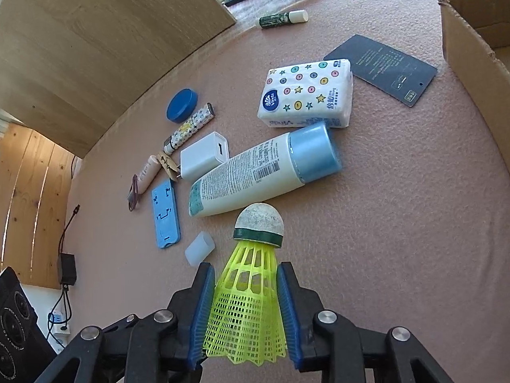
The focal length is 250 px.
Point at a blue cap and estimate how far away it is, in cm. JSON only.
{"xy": [313, 152], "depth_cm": 15.8}
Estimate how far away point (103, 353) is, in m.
0.059
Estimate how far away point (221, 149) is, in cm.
23.5
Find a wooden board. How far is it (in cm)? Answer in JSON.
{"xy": [63, 77], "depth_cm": 35.8}
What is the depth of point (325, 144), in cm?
15.4
